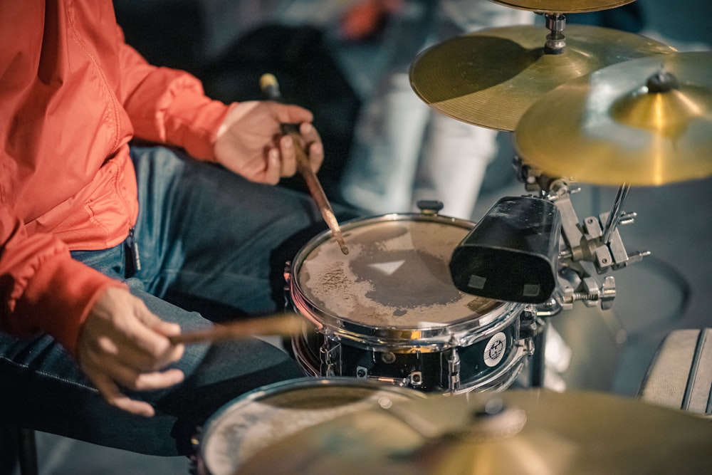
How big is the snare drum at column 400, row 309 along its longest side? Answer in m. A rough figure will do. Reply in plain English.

close to 0.3 m

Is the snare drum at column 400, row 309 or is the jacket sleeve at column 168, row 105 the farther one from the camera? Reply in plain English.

The jacket sleeve, by depth.

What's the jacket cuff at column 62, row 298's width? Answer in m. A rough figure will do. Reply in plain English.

About 0.1 m, judging by the image.

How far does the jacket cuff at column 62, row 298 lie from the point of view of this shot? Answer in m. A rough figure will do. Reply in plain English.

Looks like 1.3 m.

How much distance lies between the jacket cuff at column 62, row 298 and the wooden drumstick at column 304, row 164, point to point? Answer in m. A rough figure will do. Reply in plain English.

About 0.5 m, straight-line.

